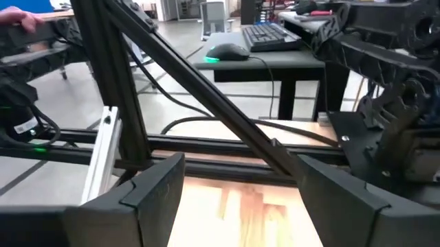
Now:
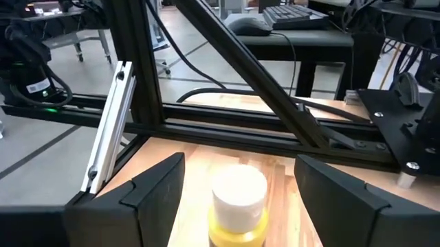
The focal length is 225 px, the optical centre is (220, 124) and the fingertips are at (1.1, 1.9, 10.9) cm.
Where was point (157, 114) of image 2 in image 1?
[143, 148]
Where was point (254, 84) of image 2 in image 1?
[225, 121]
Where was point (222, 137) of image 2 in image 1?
[206, 169]
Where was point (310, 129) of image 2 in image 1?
[282, 159]
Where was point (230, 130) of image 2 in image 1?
[213, 161]
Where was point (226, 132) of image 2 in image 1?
[210, 164]
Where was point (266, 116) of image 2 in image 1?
[244, 146]
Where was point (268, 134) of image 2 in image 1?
[246, 164]
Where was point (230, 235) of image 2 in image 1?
out of view
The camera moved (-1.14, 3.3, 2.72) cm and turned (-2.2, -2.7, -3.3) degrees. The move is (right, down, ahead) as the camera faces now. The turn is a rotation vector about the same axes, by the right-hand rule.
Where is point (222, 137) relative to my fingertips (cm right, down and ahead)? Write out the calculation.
Match in image 1: (206, 169)
Lens distortion: small
With the camera's turn undone = (206, 169) rotated by (2.2, 2.7, 3.3) degrees = (214, 159)
Disparity in y = 159 − 137 = 22 px
Pixels from centre = 159 − 124 = 35 px
Depth = (focal length × move down − pixels from centre × move ahead) / disparity = (225 × 3.3 − 35 × 2.72) / 22 = (742.5 − 95.2) / 22 = 647.3 / 22 = 29.4 cm
Right of the camera = (x − centre x) × depth / focal length = (222 − 220) × 29.4 / 225 = 0.3 cm
Down from the camera = (y − centre y) × depth / focal length = (137 − 124) × 29.4 / 225 = 1.7 cm
Offset = (right, down, depth) − fingertips = (0.3, 1.7, 29.4) − (1.1, 1.9, 10.9) = (-0.8, -0.2, 18.5) cm
If I closed now, would that point be between the fingertips? no
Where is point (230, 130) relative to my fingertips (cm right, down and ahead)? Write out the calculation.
Match in image 1: (213, 161)
Lens distortion: small
With the camera's turn undone = (213, 161) rotated by (2.2, 2.7, 3.3) degrees = (222, 152)
Disparity in y = 152 − 130 = 22 px
Pixels from centre = 152 − 124 = 28 px
Depth = (focal length × move down − pixels from centre × move ahead) / disparity = (225 × 3.3 − 28 × 2.72) / 22 = (742.5 − 76.16) / 22 = 666.34 / 22 = 30.3 cm
Right of the camera = (x − centre x) × depth / focal length = (230 − 220) × 30.3 / 225 = 1.3 cm
Down from the camera = (y − centre y) × depth / focal length = (130 − 124) × 30.3 / 225 = 0.8 cm
Offset = (right, down, depth) − fingertips = (1.3, 0.8, 30.3) − (1.1, 1.9, 10.9) = (0.2, -1.1, 19.4) cm
If I closed now, would that point be between the fingertips? no
